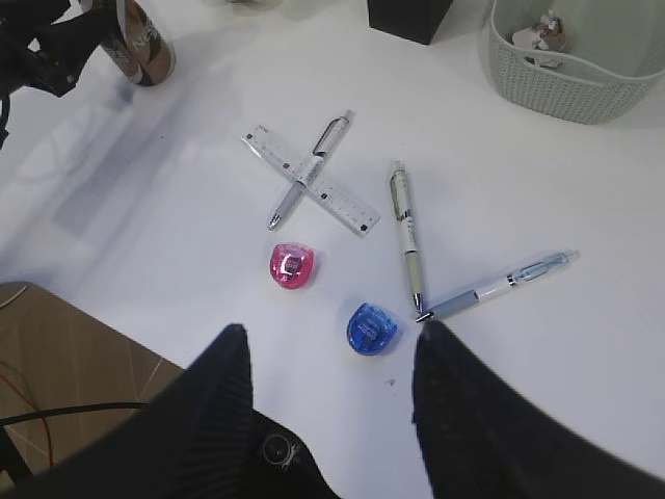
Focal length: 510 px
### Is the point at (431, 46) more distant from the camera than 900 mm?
No

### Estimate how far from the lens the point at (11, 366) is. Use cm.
It's roughly 129.6 cm from the lens.

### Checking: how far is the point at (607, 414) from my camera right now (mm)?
Maybe 398 mm.

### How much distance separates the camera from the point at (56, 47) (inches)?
About 16.3 in.

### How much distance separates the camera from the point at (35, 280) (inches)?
It's roughly 20.5 in from the lens.

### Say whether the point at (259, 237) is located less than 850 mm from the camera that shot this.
Yes

